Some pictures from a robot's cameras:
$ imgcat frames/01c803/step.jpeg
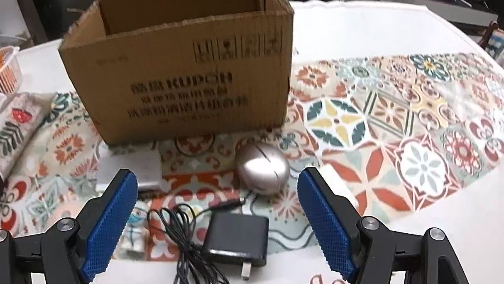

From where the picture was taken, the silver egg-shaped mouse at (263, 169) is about 9.2 inches away.
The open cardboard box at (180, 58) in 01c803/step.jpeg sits 9.0 inches from the camera.
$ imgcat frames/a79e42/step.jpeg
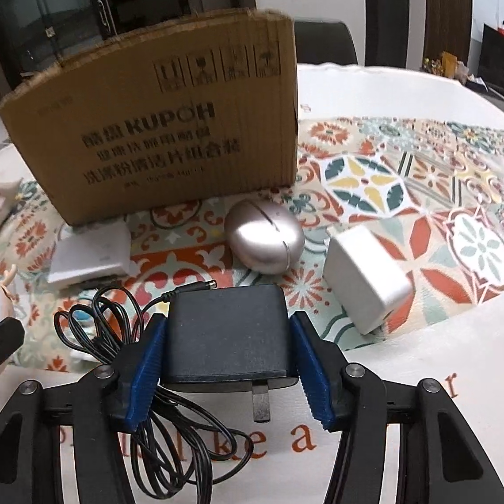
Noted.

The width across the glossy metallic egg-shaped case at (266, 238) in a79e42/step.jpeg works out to 2.3 inches.
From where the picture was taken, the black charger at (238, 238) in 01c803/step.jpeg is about 7.3 inches away.
